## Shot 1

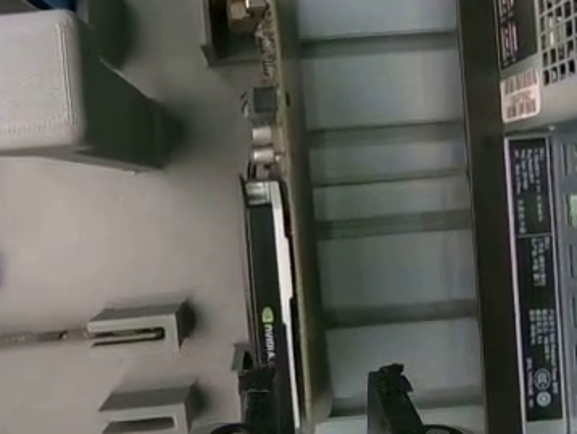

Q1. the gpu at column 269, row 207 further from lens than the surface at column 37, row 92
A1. yes

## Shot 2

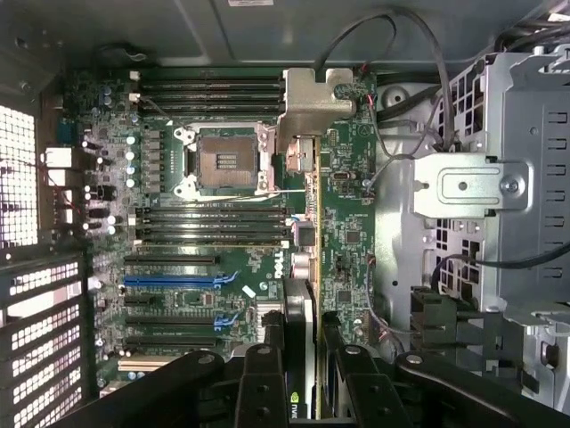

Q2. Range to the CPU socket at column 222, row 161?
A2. 33.8 cm

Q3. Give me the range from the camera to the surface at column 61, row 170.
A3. 31.6 cm

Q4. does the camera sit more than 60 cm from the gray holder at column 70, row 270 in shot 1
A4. no

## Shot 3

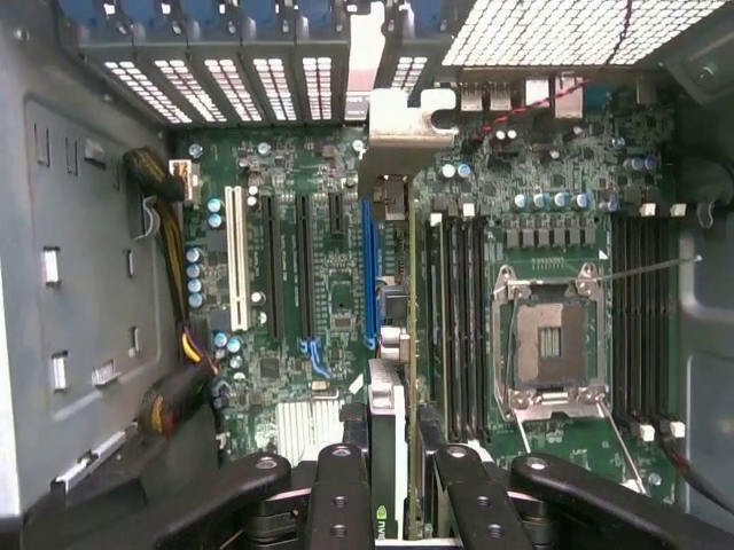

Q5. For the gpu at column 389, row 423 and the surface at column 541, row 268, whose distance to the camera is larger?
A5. the surface at column 541, row 268

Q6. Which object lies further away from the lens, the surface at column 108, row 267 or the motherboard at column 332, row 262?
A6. the motherboard at column 332, row 262

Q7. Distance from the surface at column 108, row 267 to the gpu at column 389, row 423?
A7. 14.8 cm

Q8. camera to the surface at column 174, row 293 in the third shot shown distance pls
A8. 27.0 cm

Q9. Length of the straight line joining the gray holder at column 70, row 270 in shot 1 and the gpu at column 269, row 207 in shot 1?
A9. 11.8 cm

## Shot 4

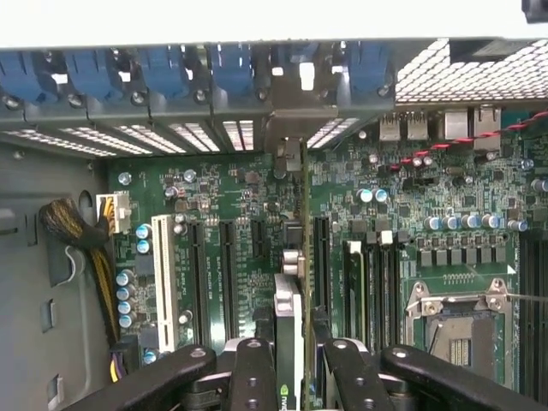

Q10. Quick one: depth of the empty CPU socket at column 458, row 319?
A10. 23.0 cm

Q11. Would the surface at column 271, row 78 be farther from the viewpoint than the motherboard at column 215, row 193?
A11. no

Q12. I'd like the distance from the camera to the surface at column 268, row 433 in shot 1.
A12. 11.4 cm

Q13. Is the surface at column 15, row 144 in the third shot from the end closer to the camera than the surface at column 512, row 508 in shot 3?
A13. no

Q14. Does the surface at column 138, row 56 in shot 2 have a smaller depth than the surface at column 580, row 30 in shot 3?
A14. no

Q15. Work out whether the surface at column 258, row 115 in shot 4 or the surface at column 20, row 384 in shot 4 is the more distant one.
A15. the surface at column 20, row 384 in shot 4

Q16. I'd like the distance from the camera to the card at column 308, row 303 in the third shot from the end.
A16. 14.4 cm

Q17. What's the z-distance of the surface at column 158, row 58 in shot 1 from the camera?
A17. 27.1 cm

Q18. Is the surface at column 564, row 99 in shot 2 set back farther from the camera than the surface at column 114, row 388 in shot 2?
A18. no

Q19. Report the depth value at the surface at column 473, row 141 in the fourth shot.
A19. 19.6 cm

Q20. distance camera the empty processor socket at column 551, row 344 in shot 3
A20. 29.6 cm

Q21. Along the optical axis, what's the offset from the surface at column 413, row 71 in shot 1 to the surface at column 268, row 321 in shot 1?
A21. -7.7 cm

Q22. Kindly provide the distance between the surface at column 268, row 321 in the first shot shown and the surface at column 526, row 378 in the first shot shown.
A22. 13.1 cm

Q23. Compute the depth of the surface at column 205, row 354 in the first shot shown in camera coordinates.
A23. 27.5 cm

